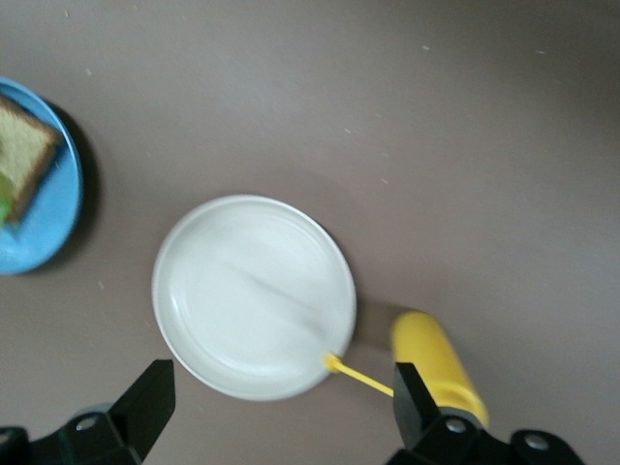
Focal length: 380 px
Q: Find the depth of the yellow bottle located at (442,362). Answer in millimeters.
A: 272 mm
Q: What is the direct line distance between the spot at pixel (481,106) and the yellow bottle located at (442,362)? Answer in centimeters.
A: 22.3 cm
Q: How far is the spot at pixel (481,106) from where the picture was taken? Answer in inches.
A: 13.0 in
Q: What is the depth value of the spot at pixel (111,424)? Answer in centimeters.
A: 10.7 cm
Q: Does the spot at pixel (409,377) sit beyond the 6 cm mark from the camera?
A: yep
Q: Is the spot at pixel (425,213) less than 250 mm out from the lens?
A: nope
